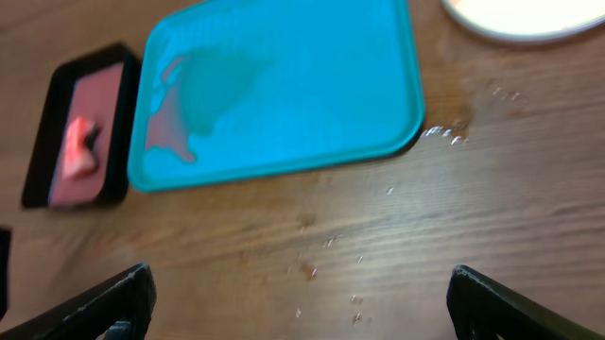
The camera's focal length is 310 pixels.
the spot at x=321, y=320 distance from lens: 12.1 inches
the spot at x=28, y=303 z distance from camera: 18.4 inches
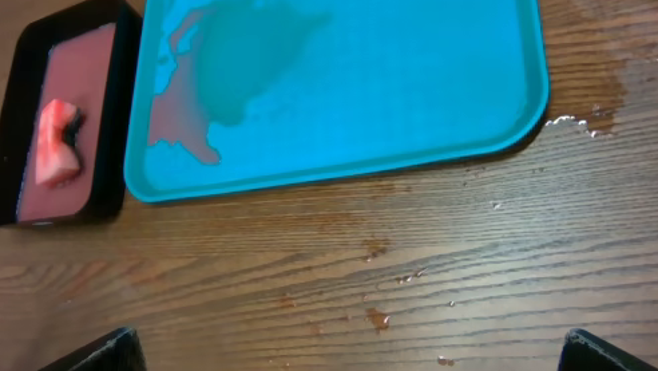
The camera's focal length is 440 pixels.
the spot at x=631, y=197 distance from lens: 10.6 inches
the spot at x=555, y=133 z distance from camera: 11.9 inches
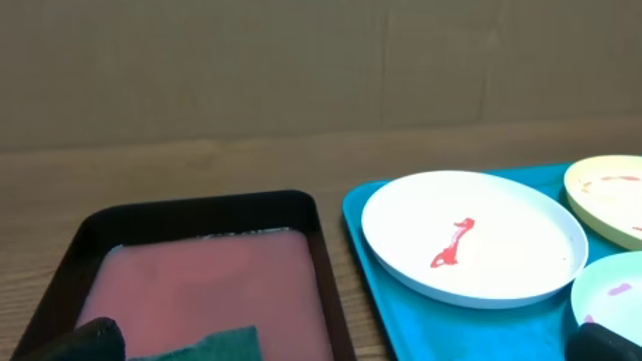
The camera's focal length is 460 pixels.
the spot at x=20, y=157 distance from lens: 22.8 inches
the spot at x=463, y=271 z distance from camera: 14.1 inches
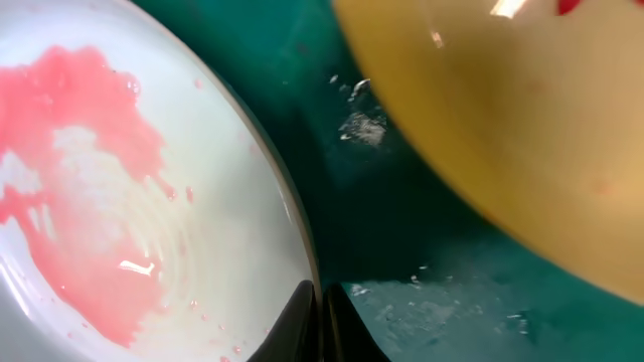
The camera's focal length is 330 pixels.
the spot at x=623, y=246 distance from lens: 3.0 inches
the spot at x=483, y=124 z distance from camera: 3.0 inches
